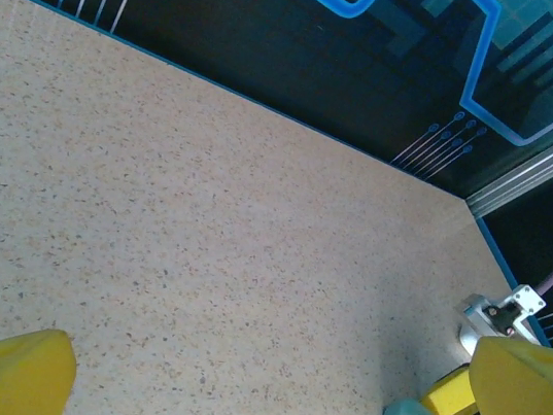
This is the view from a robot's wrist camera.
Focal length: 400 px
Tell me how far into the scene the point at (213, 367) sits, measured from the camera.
290 millimetres

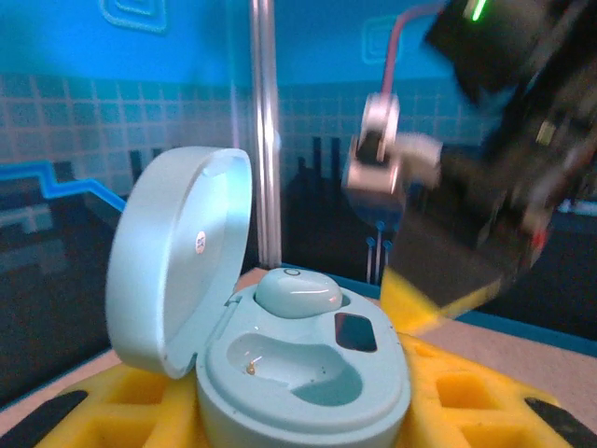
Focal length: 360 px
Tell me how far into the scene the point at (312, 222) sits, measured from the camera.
824 millimetres

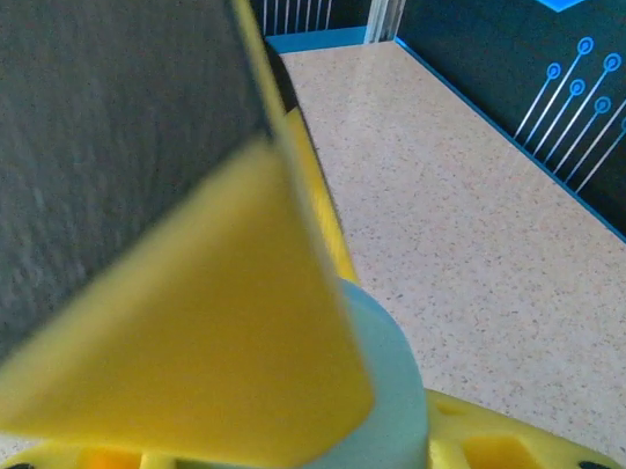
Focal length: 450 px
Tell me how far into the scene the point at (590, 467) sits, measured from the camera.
61 millimetres

